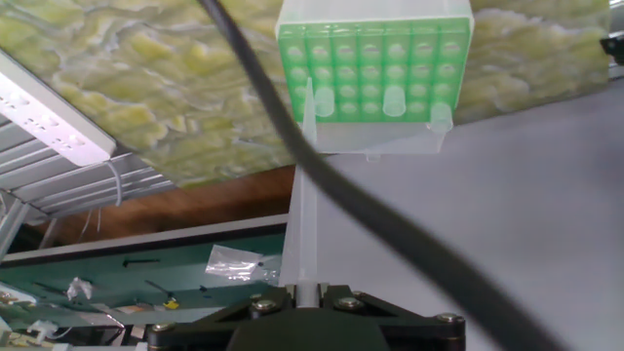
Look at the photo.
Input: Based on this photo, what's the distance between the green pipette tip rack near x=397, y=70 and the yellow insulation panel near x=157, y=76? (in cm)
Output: approx 32.4 centimeters
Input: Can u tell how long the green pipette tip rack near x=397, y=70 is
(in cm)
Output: About 11.9 centimeters, I think.
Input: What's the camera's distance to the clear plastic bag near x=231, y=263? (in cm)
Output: 119.3 centimeters or so.
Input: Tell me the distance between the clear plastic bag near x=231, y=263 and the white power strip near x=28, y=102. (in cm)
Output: ~75.0 centimeters
